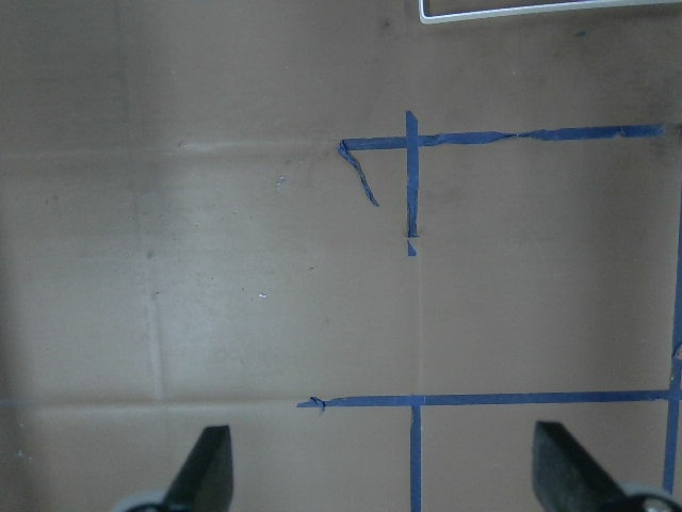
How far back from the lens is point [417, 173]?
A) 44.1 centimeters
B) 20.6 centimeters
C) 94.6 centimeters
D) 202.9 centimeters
A)
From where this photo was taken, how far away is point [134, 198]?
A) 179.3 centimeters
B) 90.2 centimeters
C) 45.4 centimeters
C)
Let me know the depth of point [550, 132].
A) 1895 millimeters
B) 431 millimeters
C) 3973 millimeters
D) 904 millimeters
B)
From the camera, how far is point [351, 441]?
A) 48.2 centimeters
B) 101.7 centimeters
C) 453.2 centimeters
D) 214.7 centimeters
A)
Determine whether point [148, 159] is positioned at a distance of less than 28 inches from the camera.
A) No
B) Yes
B)
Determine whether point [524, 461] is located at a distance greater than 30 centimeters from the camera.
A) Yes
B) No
A)
